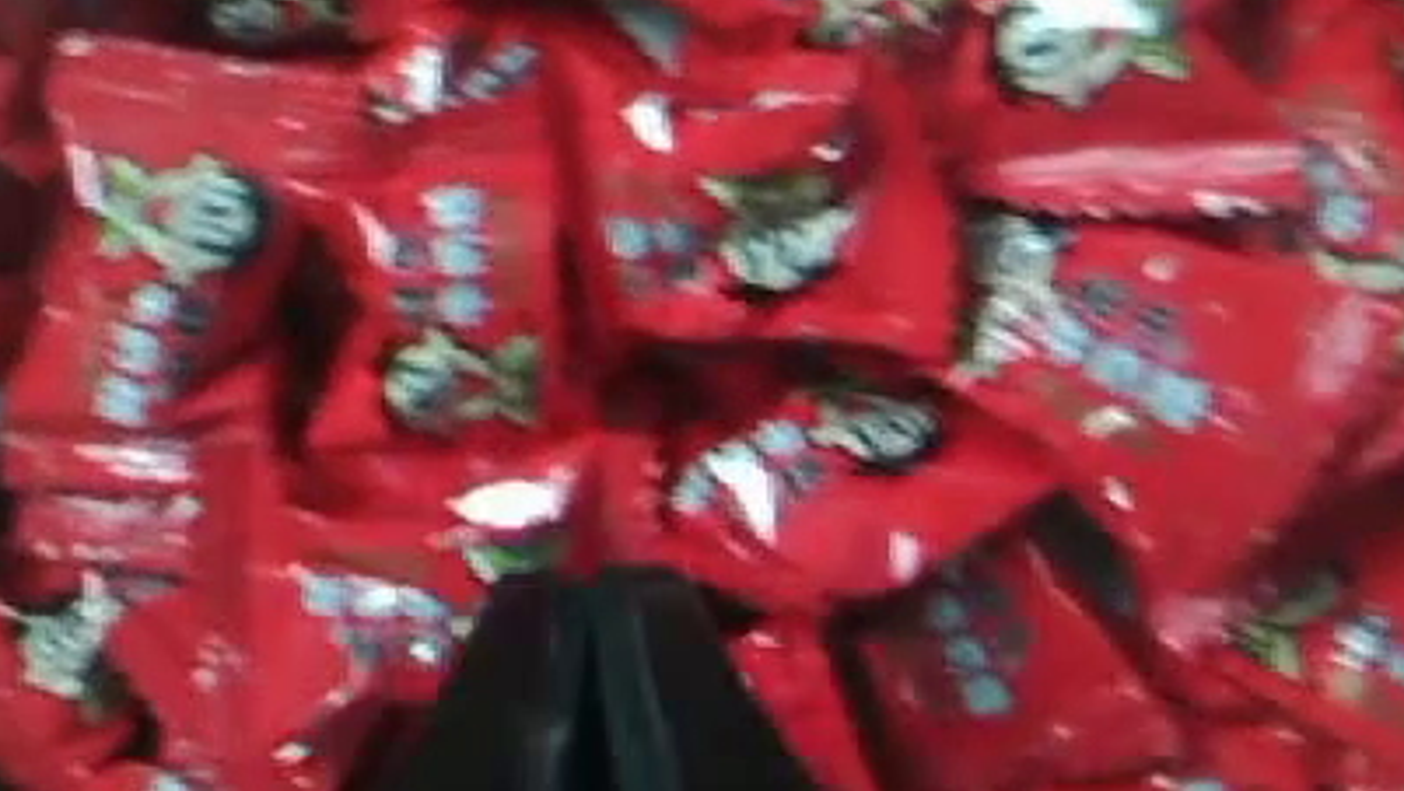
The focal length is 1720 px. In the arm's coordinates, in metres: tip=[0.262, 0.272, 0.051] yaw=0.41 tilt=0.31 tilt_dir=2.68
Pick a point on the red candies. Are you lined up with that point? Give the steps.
Red candies: at (712, 218)
Spot straight below the gripper: (674, 528)
Offset right in the image ≈ 0.003 m
Offset up in the image ≈ 0.030 m
Image right, in the arm's axes = (cos(yaw), sin(yaw)) = (cos(0.41), sin(0.41)) = (0.917, 0.399)
Image up, in the arm's axes = (-sin(yaw), cos(yaw)) = (-0.399, 0.917)
Move = offset right * image right + offset up * image up = 0.003 * (0.917, 0.399) + 0.030 * (-0.399, 0.917) = (-0.009, 0.029) m
Goal = tip + move = (0.262, 0.272) + (-0.009, 0.029) = (0.253, 0.301) m
Length of the move = sqrt((-0.009)^2 + 0.029^2) = 0.030 m
Lined up (within 0.02 m)? 0.030 >= 0.02, so no
